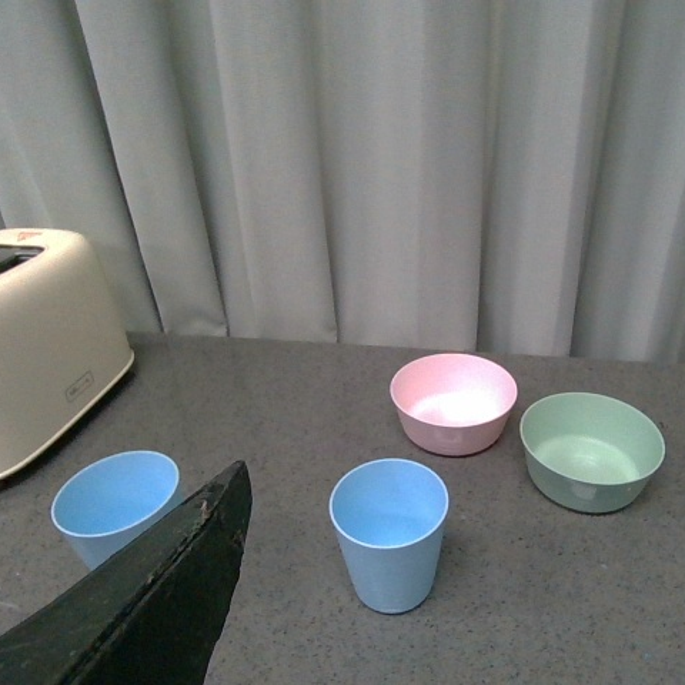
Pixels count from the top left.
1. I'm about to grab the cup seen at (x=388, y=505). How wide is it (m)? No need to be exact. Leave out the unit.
0.07
